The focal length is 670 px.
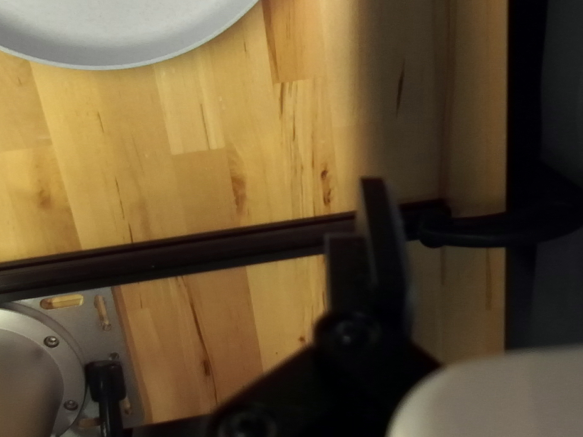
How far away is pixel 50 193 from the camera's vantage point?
0.430m

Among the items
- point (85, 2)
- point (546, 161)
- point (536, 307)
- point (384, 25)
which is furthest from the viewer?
point (536, 307)

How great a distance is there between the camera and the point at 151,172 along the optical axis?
1.416 ft

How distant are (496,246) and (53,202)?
0.945 ft

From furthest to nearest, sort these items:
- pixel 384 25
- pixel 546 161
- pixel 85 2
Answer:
pixel 546 161, pixel 384 25, pixel 85 2

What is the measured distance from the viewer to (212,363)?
0.494 meters

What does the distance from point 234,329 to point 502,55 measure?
262 mm

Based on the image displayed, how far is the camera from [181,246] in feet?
1.468

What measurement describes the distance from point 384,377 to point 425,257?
0.393m

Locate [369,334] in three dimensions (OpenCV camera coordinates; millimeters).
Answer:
(12, 18, 102)

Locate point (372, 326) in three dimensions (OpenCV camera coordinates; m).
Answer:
(0.013, 0.017, 0.104)

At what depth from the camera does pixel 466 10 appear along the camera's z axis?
0.408 m

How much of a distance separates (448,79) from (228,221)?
17.2 cm

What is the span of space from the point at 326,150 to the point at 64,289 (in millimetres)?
195

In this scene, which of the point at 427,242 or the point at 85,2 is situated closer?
the point at 85,2

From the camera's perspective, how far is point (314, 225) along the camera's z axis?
17.95 inches

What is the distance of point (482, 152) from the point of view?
0.439 metres

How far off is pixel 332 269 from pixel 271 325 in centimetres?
36.7

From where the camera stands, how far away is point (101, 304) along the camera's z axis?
0.458 m

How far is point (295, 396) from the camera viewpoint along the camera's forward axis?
99 millimetres

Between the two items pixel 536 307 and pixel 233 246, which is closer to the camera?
pixel 233 246

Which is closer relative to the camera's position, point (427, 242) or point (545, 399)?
point (545, 399)

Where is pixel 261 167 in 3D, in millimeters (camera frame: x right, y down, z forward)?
(-20, -34, 437)
